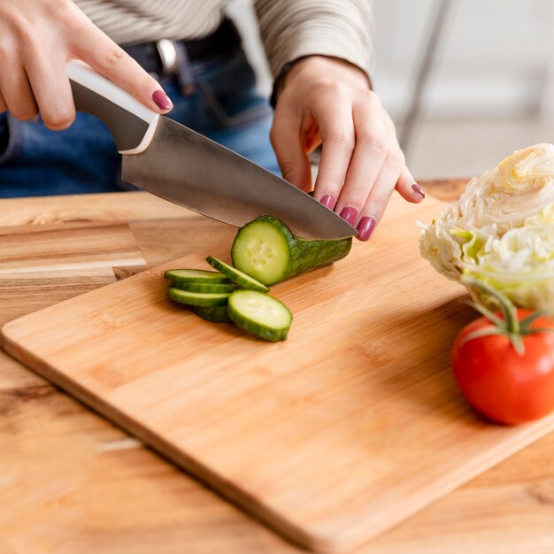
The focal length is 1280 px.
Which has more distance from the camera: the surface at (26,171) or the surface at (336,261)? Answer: I'd go with the surface at (26,171).
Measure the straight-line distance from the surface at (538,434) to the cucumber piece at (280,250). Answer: ~24.1 centimeters
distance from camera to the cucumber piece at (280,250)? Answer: Looks like 94.2 centimeters.
